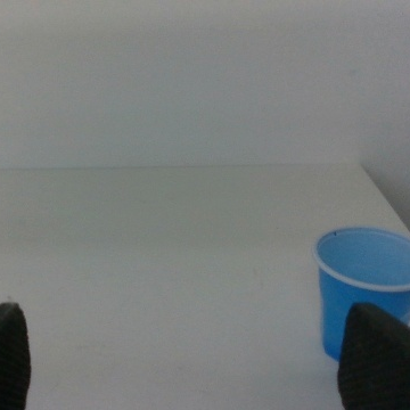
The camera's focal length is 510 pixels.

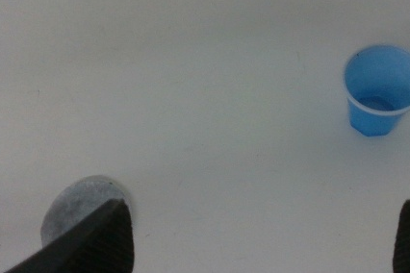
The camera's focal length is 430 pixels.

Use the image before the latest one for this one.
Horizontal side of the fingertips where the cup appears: right
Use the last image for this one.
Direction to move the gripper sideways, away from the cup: left.
